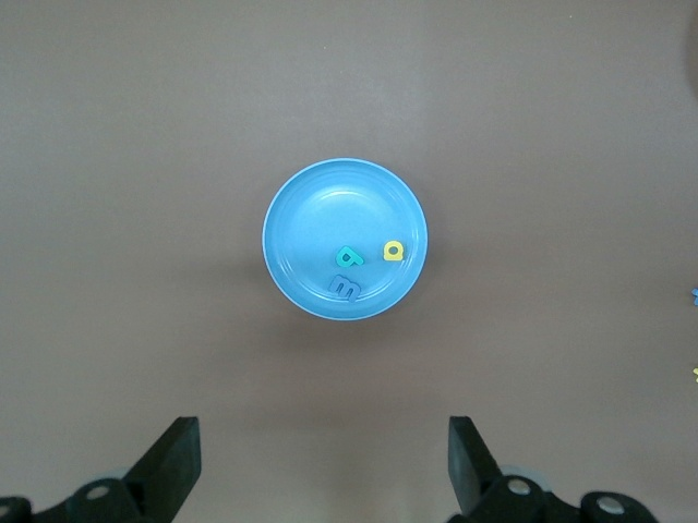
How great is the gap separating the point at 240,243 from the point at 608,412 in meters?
0.559

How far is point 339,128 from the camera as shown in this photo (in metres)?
0.506

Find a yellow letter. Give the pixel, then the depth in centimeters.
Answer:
(393,251), 53.0 centimeters

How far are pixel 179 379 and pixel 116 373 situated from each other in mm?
84

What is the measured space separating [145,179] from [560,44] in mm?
520

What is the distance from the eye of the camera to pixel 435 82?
0.498 meters

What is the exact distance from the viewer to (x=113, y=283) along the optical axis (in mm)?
537

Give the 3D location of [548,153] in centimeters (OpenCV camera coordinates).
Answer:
(24.1, -14.0, 51.8)

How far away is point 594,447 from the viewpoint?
60.5 cm

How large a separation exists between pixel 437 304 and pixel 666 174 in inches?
12.99

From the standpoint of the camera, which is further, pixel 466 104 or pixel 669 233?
pixel 669 233

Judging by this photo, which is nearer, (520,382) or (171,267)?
(171,267)

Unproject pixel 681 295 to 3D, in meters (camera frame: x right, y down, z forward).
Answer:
(0.441, 0.040, 0.562)

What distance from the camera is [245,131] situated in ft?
1.652

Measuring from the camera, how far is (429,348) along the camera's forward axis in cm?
56.6

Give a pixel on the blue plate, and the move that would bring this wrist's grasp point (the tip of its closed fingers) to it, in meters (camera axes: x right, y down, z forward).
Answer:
(317, 218), offset (-0.032, -0.121, 0.358)

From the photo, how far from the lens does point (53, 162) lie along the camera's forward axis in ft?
1.655

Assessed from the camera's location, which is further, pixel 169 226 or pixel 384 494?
pixel 384 494

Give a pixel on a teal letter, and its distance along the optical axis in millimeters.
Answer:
[347,258], 531 millimeters

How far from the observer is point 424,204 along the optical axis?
52.8 centimetres
